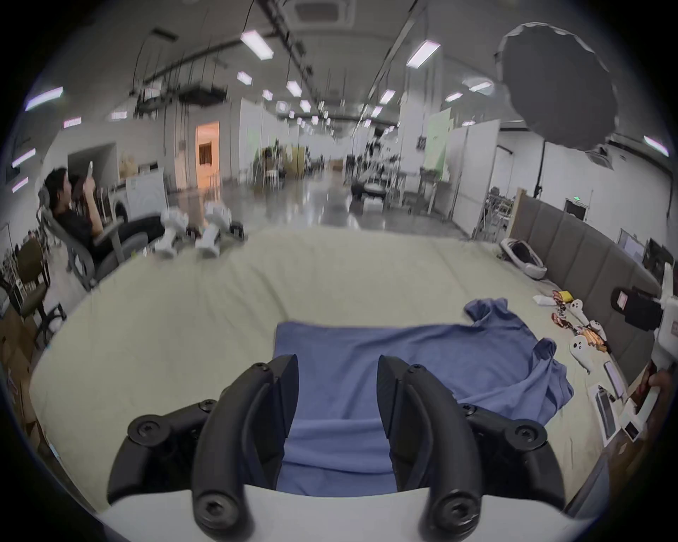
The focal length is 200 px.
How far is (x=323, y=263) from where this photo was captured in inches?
24.95

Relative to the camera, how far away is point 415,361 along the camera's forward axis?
33.5 cm

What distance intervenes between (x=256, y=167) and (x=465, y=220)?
19.591ft

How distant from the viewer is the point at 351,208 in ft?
11.289

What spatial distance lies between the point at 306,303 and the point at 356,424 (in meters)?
0.288

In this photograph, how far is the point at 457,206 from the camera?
2.924m

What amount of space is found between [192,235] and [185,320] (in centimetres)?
53.9

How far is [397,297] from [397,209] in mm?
3483

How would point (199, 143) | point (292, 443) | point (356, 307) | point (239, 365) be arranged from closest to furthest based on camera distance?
point (292, 443)
point (239, 365)
point (356, 307)
point (199, 143)

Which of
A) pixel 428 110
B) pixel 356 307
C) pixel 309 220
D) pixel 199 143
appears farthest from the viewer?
pixel 199 143

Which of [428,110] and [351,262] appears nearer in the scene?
[351,262]

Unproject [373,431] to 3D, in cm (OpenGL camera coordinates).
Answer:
(4.9, -22.7, -22.5)

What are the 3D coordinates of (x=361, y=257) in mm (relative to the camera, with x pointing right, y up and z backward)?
(79, 51, -688)

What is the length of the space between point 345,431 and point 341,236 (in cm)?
72.7

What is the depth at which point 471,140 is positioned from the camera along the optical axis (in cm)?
224.9

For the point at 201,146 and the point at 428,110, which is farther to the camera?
the point at 201,146

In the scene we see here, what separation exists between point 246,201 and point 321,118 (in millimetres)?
4194

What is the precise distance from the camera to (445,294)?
530 millimetres

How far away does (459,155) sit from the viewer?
8.890 feet

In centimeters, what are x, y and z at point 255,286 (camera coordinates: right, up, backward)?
(-21.9, -3.7, -50.0)

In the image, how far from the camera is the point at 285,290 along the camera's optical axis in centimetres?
49.5

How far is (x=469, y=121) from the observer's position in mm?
4584
